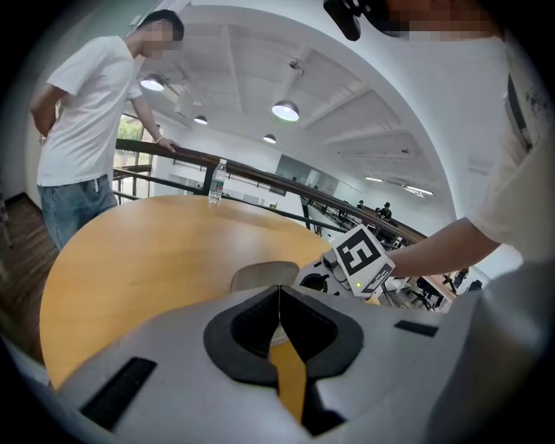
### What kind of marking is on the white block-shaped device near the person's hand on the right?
A black and white square marker pattern

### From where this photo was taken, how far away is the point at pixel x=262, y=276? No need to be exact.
Close to 0.26 m.

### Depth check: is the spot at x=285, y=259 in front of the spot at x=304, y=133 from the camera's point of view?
yep

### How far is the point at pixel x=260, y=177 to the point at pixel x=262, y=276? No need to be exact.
Somewhere around 0.66 m.

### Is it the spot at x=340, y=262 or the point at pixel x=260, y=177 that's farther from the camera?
The point at pixel x=260, y=177, by depth.

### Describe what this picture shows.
A fisheye view from a gripper shows a round wooden-topped table with a clear bottle on it, a person in a white T-shirt and jeans standing on the left, and another person's arm by a device with a printed marker on the right, in a large white room with hanging lamps.

